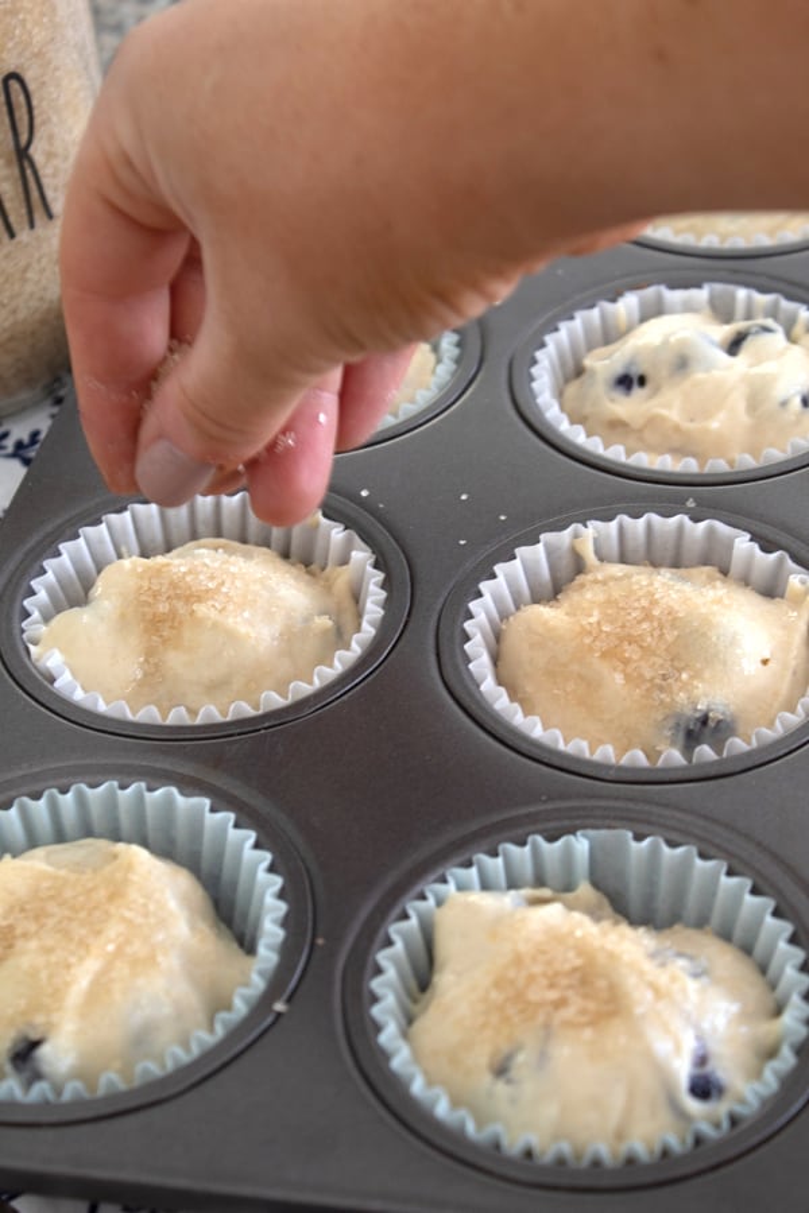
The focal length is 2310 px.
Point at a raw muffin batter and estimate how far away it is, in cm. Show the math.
Location: (588, 1019)
Edges: (426, 995), (777, 1049)
Size in the image = √((777 − 426)² + (1049 − 995)²) = 355 px
Actual size ≈ 5.4 cm
Depth = focal length × actual size ÷ size in the image = 2310 × 5.4 ÷ 355 = 35.1 cm
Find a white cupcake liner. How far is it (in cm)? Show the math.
Location: (169, 537)
Edges: (23, 604), (382, 574)
Size in the image = √((382 − 23)² + (604 − 574)²) = 360 px
Actual size ≈ 7.0 cm
Depth = focal length × actual size ÷ size in the image = 2310 × 7.0 ÷ 360 = 44.9 cm
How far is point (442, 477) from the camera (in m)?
0.447
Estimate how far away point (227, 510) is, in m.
0.462
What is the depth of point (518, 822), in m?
0.375
